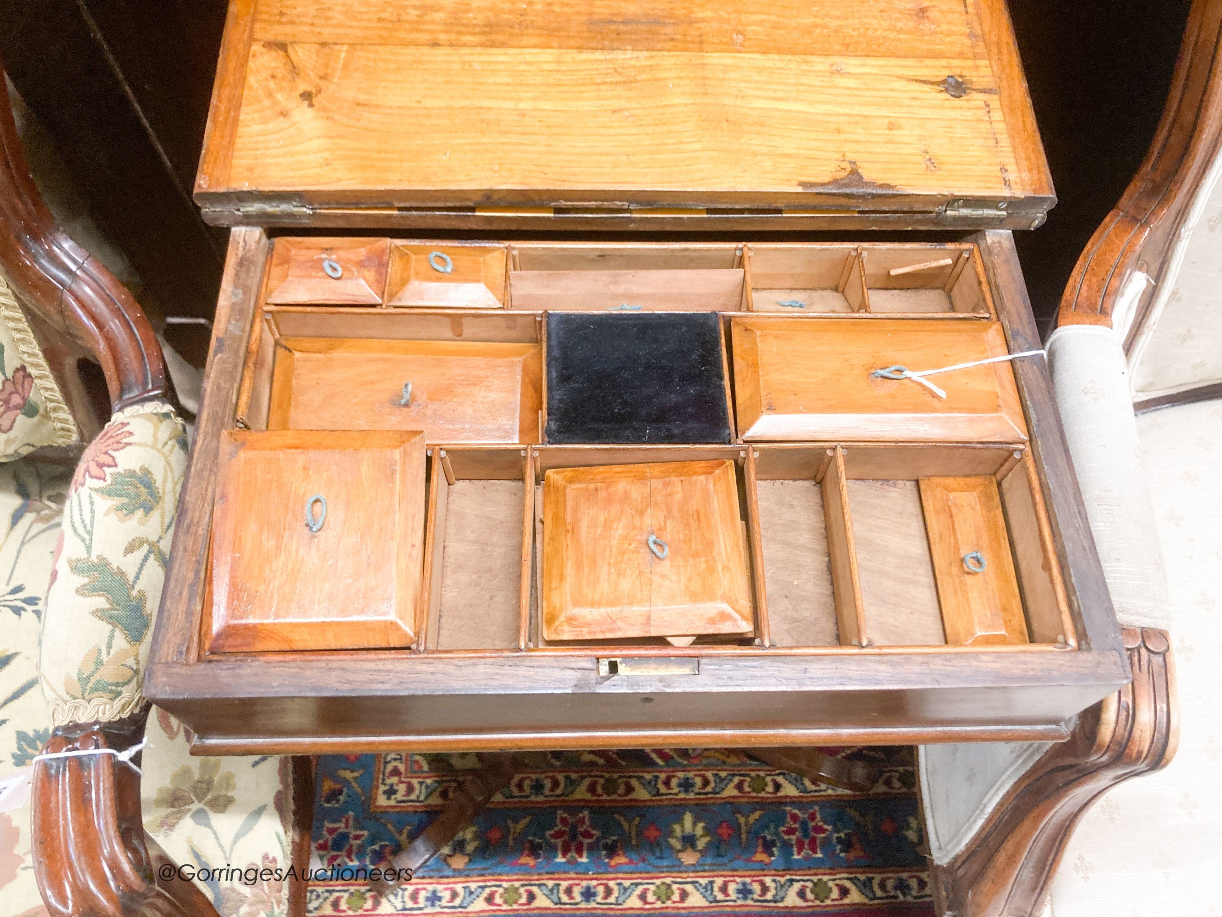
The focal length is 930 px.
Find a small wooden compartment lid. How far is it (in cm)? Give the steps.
Location: (318, 541)
Endpoints: (257, 651), (379, 430)
Size in pixels = sqrt((379 - 257)^2 + (651 - 430)^2) = 252 px
Real size: about 11.4 cm
Distance from the camera = focal length * real size / size in pixels = 930 * 11.4 / 252 = 42.1 cm
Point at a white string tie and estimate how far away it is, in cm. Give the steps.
Location: (930, 385)
Endpoints: (871, 375), (1044, 353)
Size in pixels = sqrt((1044 - 871)^2 + (375 - 353)^2) = 174 px
Real size: about 8.8 cm
Distance from the camera = focal length * real size / size in pixels = 930 * 8.8 / 174 = 47.0 cm
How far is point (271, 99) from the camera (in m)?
0.487
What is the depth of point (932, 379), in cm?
47.0
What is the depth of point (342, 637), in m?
0.410
